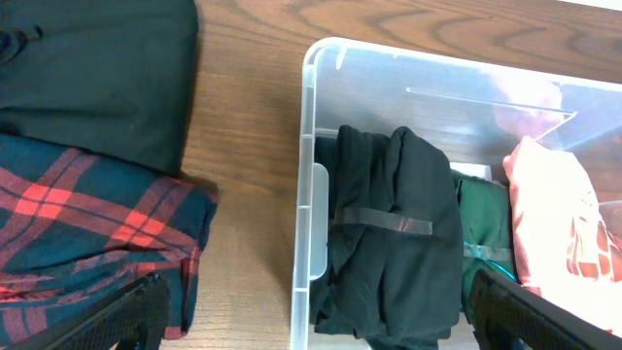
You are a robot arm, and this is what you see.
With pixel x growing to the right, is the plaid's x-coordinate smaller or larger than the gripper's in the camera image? smaller
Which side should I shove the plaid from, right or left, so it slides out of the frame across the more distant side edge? left
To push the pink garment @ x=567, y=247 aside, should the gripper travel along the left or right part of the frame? right
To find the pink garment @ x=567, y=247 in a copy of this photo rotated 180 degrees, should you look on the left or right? left
